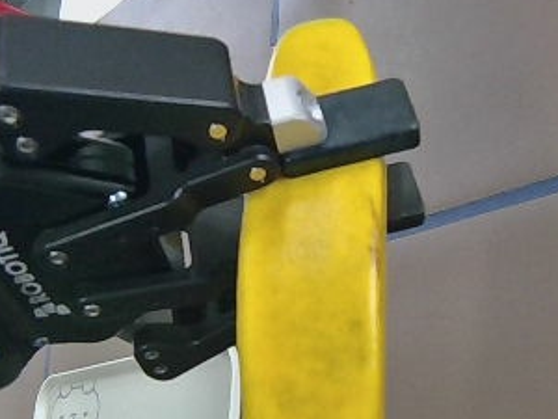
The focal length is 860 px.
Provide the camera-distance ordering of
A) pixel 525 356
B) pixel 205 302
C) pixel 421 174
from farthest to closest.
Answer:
1. pixel 421 174
2. pixel 525 356
3. pixel 205 302

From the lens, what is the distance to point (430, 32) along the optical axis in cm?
59.9

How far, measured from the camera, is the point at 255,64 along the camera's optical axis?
2.550 ft

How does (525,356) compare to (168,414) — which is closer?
(525,356)

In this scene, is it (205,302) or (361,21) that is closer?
(205,302)

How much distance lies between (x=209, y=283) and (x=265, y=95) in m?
0.062

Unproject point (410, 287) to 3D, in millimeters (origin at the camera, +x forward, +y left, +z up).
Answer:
(553, -85, -51)

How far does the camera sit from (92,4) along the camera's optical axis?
1420 mm

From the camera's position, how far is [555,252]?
18.51 inches

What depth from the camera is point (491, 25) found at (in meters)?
0.555

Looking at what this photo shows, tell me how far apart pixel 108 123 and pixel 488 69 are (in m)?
0.365

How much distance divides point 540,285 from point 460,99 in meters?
0.147

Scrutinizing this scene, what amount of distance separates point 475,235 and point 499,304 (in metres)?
0.049

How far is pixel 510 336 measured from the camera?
18.88 inches

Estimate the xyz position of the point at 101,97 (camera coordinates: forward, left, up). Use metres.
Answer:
(0.232, 0.047, 0.029)

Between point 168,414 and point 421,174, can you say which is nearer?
point 421,174

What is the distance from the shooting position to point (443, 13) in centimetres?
59.4

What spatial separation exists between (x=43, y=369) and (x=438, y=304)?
23.60 inches

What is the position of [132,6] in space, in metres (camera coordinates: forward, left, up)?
(1.039, 0.172, 0.239)

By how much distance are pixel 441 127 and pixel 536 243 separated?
0.118 metres

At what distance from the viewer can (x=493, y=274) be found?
0.501 metres

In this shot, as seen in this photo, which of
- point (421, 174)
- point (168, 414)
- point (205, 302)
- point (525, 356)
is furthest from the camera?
point (168, 414)

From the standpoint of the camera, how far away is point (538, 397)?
0.454 m
